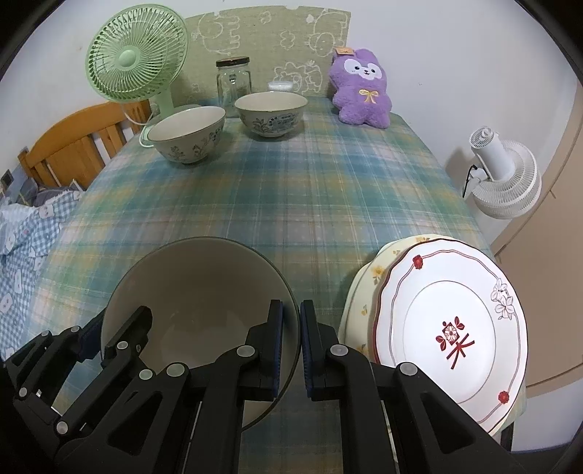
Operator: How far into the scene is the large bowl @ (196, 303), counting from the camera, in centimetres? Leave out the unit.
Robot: 16.0
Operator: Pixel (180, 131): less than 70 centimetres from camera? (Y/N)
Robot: Y
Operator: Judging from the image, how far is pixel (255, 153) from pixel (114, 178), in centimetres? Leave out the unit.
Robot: 27.6
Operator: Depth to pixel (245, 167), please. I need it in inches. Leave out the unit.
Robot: 12.1
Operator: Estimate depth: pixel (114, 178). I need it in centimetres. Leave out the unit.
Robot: 31.1
